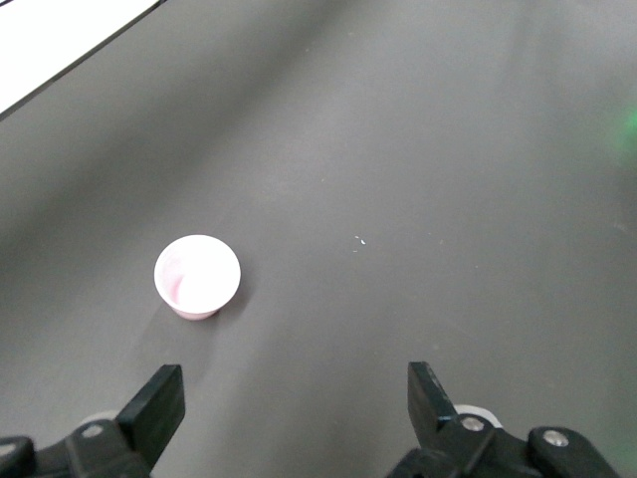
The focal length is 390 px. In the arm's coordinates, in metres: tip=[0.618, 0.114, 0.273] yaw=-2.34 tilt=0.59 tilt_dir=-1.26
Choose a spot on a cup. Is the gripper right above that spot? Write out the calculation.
Cup: at (209, 266)
Where the gripper would land: (237, 407)
Gap right in the image ≈ -0.043 m
Gap up in the image ≈ 0.132 m
Image right, in the arm's axes = (cos(yaw), sin(yaw)) = (cos(-2.34), sin(-2.34)) = (-0.696, -0.718)
Image up, in the arm's axes = (-sin(yaw), cos(yaw)) = (0.718, -0.696)
Move = gap right × image right + gap up × image up = -0.043 × (-0.696, -0.718) + 0.132 × (0.718, -0.696) = (0.125, -0.061) m
Goal = tip + move = (0.618, 0.114) + (0.125, -0.061) = (0.743, 0.053) m
Distance to move = √(0.125² + (-0.061)²) = 0.139 m
Lined up (within 0.02 m)? 0.139 ≥ 0.02, so no
